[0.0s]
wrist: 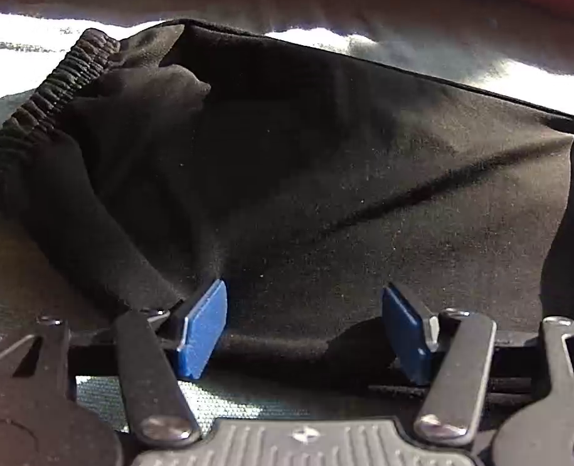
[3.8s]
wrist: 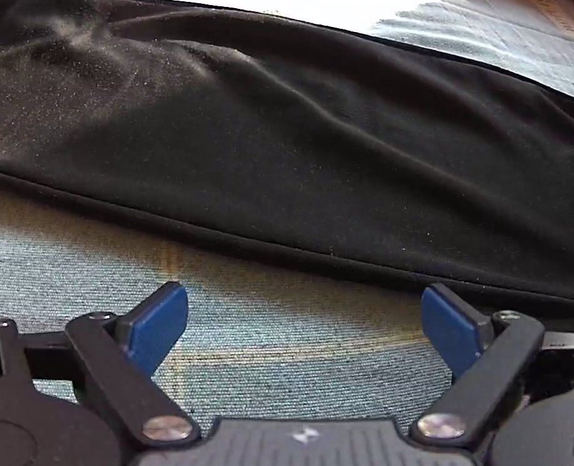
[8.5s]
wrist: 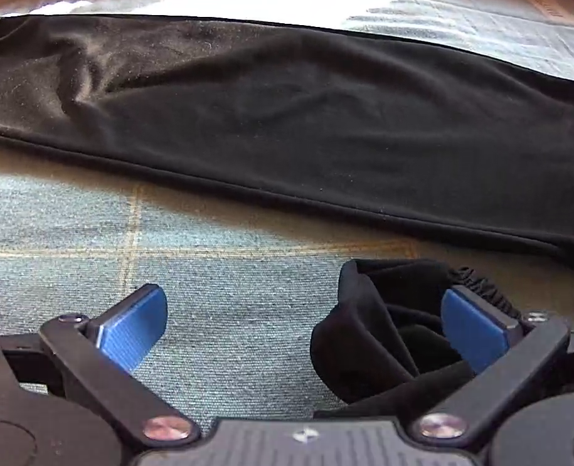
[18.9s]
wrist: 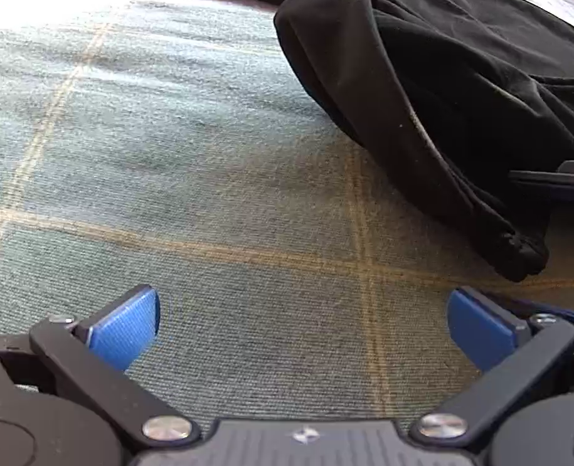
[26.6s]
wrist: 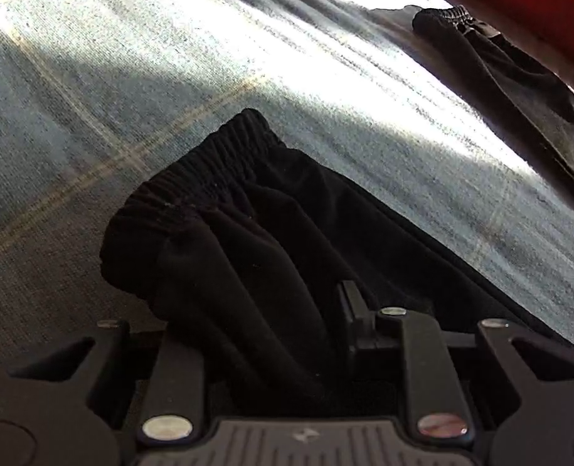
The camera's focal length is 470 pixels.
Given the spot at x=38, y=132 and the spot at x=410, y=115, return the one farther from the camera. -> Probably the spot at x=410, y=115.
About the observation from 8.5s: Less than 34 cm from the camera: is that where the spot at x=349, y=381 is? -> Yep.
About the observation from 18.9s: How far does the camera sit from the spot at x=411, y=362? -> About 18.1 cm from the camera.
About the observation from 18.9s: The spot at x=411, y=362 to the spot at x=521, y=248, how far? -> Close to 7.1 cm.
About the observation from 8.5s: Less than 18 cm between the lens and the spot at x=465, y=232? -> Nope.
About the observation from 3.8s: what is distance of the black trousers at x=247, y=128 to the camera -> That's 27.1 cm.
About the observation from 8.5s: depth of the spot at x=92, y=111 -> About 32.1 cm.
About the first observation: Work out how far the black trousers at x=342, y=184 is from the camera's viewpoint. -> 19.8 cm from the camera.
